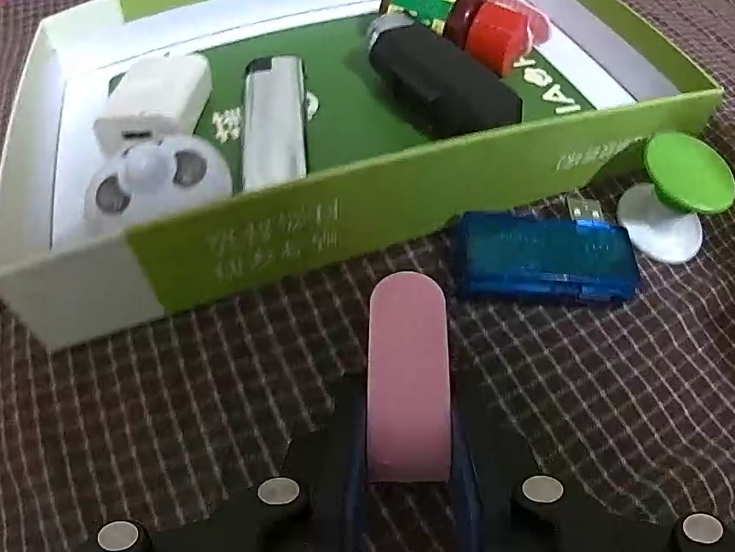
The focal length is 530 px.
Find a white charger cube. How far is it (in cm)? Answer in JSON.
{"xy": [159, 98], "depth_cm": 15.6}
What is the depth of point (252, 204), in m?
0.114
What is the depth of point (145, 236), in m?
0.107
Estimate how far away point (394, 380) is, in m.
0.109
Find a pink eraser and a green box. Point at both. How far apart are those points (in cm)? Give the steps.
Pink eraser: at (410, 357), depth ≈ 11.2 cm
Green box: at (73, 291), depth ≈ 10.9 cm
Gap across the image ≈ 8.2 cm
Depth gap = 11.2 - 10.9 = 0.3 cm
Total distance = √(gap across the image² + depth gap²) = √(8.2² + 0.3²) = 8.2 cm
